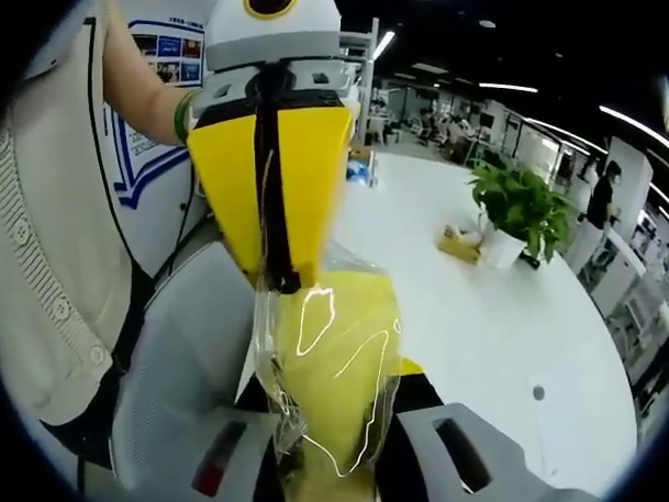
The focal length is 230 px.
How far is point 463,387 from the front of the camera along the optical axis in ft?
1.066

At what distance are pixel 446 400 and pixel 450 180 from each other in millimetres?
1280

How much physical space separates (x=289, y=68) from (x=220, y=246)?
35.8 centimetres

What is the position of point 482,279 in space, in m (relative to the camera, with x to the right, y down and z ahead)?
(0.423, 0.082, 0.562)

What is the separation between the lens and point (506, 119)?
3.653 meters

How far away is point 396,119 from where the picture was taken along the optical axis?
5144 millimetres

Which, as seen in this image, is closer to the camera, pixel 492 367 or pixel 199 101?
pixel 199 101

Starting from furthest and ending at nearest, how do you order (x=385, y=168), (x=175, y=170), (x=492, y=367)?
(x=175, y=170) > (x=385, y=168) > (x=492, y=367)

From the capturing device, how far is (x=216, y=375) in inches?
12.96

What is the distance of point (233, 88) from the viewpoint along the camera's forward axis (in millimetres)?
83

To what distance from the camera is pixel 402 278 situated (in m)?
0.555

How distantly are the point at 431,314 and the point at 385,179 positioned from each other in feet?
2.708

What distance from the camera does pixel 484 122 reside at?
13.051 ft

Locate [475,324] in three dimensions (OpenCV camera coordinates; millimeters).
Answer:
(321, 169, 441)

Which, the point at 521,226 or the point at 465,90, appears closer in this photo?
the point at 521,226

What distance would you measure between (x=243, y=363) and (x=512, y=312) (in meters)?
0.654

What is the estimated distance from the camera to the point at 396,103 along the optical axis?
192.93 inches

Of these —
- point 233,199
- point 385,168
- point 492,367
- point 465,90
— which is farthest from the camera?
point 465,90

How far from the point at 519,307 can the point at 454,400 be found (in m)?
0.361

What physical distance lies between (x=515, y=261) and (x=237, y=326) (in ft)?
2.849

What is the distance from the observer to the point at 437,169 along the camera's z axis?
1.416 metres

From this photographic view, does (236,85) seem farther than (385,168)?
No

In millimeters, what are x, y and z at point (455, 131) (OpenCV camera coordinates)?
(2916, -2921, 4526)
